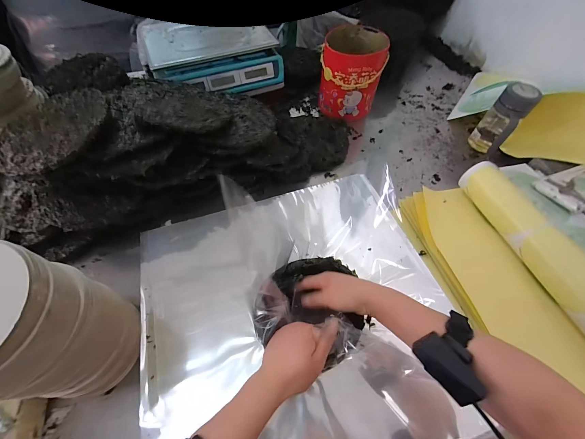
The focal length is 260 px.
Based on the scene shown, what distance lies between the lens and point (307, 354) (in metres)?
0.327

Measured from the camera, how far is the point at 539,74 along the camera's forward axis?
2.681 ft

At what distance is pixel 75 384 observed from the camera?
13.92 inches

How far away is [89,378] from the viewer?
36.7cm

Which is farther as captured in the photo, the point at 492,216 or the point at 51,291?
the point at 492,216

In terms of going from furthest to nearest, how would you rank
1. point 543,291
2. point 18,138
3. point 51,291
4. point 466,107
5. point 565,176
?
point 466,107, point 565,176, point 543,291, point 18,138, point 51,291

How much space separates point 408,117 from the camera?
2.673ft

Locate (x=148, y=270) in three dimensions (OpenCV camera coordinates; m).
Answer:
(-0.285, 0.100, 0.512)

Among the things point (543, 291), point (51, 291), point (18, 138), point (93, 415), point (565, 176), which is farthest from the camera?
point (565, 176)

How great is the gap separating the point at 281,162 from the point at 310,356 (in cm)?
39.9

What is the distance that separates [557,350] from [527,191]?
338mm

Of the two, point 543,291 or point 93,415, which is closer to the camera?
point 93,415

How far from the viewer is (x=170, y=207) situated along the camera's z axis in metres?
0.599

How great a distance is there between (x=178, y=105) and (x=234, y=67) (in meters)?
0.258

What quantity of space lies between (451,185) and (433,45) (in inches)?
29.56

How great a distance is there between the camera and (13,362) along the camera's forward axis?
24.6cm

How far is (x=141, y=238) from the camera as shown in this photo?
1.827ft

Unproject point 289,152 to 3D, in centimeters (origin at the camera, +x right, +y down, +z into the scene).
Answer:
(-0.8, -15.6, 60.3)

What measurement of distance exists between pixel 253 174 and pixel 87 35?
2.206 m

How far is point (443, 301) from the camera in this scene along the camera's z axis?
1.585 ft

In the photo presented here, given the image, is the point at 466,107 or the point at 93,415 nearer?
the point at 93,415

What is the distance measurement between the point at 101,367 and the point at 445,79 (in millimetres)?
1233

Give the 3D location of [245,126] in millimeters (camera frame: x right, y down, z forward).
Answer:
(-101, -201, 560)
